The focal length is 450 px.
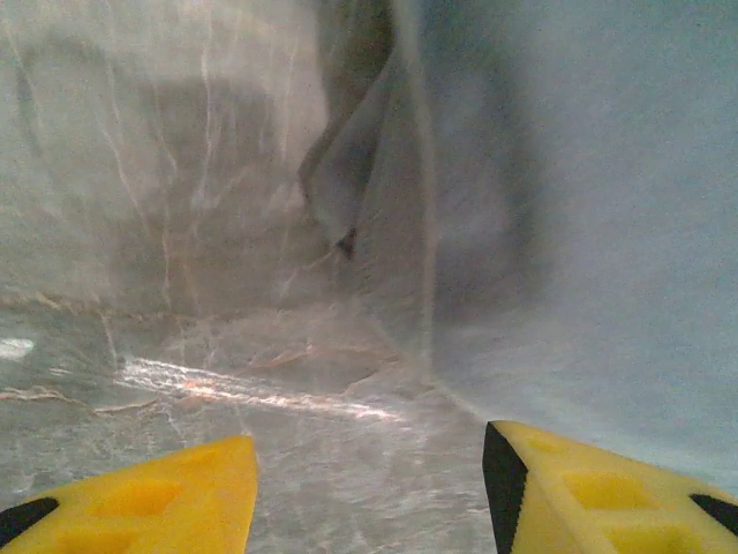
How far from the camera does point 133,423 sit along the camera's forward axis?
0.428ft

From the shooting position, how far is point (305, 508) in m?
0.158

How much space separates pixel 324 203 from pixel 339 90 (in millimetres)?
30

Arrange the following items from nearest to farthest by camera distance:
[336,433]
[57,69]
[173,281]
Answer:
[57,69], [173,281], [336,433]

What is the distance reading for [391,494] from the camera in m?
0.168

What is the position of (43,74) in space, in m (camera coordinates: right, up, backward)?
(-0.071, 0.045, -0.100)

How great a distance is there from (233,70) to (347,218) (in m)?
0.047

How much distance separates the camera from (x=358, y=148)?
120 millimetres

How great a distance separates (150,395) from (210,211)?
56 millimetres

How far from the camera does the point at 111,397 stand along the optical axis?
0.126 metres

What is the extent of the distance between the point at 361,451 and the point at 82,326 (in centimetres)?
9.6

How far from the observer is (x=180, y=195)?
11.6cm

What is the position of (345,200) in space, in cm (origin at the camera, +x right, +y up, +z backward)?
(-0.5, 2.2, -12.6)

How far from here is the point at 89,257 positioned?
0.373ft

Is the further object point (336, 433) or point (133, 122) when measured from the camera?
point (336, 433)

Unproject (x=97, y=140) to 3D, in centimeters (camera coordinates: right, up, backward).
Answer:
(-6.3, 3.3, -10.7)

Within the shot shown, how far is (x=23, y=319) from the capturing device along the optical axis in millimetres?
114

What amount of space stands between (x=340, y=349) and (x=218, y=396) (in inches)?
1.55

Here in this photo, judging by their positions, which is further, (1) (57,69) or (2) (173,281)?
(2) (173,281)

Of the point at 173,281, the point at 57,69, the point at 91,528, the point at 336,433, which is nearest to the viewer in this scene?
the point at 91,528

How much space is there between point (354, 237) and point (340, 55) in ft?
0.155

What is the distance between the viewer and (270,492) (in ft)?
0.497
